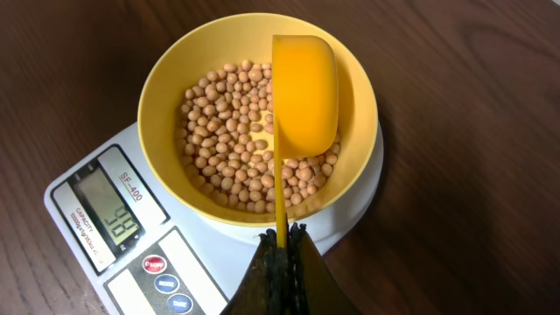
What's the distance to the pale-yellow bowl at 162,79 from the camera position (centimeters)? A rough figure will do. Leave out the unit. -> 15
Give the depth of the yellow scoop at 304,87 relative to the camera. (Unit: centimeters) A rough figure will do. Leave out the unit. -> 13
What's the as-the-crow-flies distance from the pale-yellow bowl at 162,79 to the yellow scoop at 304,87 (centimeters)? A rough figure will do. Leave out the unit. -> 8
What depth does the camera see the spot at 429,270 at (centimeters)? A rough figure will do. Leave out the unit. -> 20
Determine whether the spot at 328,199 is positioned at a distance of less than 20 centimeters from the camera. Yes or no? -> Yes
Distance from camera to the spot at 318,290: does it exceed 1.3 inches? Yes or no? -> Yes
